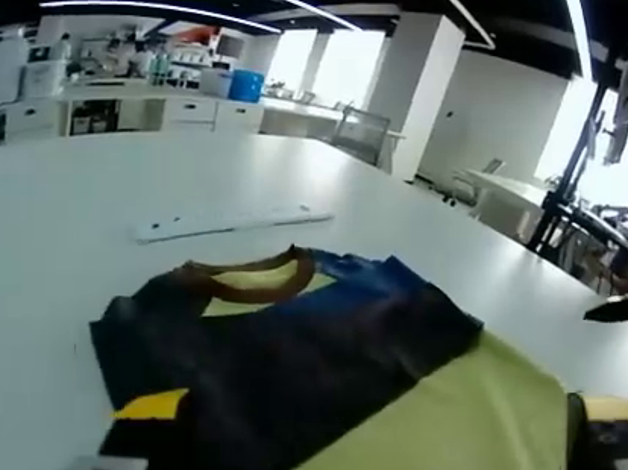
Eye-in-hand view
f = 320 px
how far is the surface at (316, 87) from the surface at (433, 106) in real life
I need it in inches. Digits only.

103.5

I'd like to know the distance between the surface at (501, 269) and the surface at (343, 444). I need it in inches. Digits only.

17.7

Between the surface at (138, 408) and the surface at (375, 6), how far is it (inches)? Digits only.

219.3

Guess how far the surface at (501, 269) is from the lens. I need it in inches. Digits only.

19.0

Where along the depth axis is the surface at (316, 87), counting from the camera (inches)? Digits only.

232.2

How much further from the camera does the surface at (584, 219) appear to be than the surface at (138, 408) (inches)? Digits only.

21.3

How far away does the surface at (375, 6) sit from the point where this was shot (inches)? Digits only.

162.1

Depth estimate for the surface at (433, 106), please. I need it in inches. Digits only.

164.8

